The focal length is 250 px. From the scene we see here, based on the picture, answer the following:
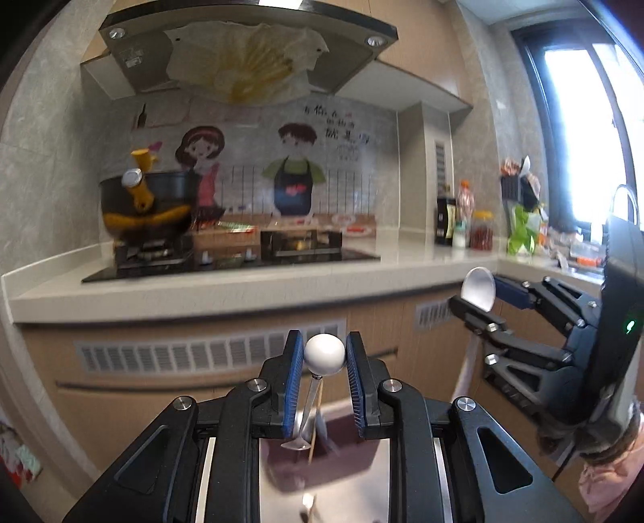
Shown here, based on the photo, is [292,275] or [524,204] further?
[524,204]

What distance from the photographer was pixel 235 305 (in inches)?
15.06

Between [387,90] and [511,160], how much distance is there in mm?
607

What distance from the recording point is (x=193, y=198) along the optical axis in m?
0.544

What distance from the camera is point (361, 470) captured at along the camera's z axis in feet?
1.081

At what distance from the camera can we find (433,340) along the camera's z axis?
62.6cm

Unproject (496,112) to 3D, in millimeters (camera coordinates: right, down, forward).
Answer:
(765, -707, 722)

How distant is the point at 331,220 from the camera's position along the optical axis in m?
1.041

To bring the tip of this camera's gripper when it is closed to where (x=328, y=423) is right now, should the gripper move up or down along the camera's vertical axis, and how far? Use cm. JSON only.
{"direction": "down", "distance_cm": 21.8}

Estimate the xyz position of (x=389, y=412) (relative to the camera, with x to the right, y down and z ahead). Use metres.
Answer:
(0.021, 0.046, 0.070)

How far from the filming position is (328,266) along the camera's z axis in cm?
47.8

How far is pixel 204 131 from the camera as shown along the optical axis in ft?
2.507

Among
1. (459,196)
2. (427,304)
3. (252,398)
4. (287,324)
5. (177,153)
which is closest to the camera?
(252,398)

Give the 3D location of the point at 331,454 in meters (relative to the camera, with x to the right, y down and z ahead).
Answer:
(0.012, 0.262, 0.286)

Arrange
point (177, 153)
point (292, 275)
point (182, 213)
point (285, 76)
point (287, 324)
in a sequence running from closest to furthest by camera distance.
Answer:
point (292, 275), point (287, 324), point (182, 213), point (285, 76), point (177, 153)

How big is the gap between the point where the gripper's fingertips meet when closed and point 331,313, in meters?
0.354

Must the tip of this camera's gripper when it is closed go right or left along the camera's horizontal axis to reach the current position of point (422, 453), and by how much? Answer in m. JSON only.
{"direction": "right", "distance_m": 0.025}

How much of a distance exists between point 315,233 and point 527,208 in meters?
0.882

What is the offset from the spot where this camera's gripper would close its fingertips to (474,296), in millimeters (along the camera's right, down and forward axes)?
(129, -14, 53)

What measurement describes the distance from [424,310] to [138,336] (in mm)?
634

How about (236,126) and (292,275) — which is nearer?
(292,275)

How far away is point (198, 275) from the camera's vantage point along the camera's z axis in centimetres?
39.3

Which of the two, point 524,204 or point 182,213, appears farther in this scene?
point 524,204

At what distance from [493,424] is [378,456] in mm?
441

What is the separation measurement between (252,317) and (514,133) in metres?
1.343

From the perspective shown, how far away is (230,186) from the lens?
2.811 feet

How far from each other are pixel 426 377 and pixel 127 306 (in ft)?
2.513
